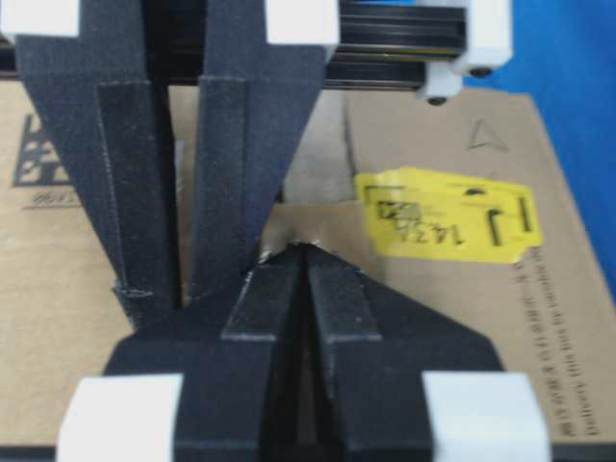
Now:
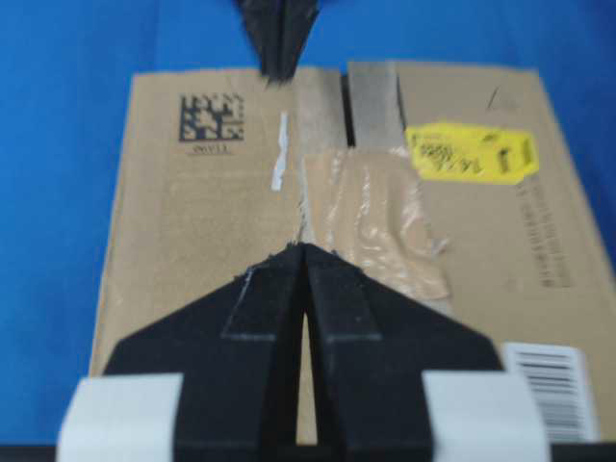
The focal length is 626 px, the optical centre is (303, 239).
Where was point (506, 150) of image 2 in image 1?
[497, 211]
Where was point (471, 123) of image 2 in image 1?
[447, 170]
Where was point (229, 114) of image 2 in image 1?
hidden
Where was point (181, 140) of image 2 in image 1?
[15, 184]
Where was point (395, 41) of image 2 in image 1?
hidden
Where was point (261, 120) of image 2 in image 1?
hidden
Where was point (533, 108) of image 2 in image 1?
[529, 150]
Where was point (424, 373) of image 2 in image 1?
on the gripper
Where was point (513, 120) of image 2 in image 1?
[504, 167]
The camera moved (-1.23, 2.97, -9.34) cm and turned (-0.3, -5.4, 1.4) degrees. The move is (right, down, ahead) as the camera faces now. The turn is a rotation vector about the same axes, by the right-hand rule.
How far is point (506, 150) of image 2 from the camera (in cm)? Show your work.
Same point in image 1: (497, 211)
Lens distortion: small
With the camera's turn undone = (497, 211) rotated by (0.3, 5.4, -1.4) degrees = (563, 201)
Shift in x = 563 - 506 = 57 px
Pixels from centre = 563 - 303 = 260 px
Depth = (focal length · move right - pixels from centre · move ahead) / shift = (626 · (-1.23) - 260 · (-9.34)) / 57 = (-769.98 - (-2428.4)) / 57 = 1658.42 / 57 = 29.1 cm
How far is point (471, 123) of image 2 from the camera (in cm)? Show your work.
Same point in image 1: (447, 170)
Lens distortion: small
With the camera's turn undone = (447, 170) rotated by (0.3, 5.4, -1.4) degrees = (509, 160)
Shift in x = 509 - 471 = 38 px
Pixels from centre = 509 - 303 = 206 px
Depth = (focal length · move right - pixels from centre · move ahead) / shift = (626 · (-1.23) - 206 · (-9.34)) / 38 = (-769.98 - (-1924.04)) / 38 = 1154.06 / 38 = 30.4 cm
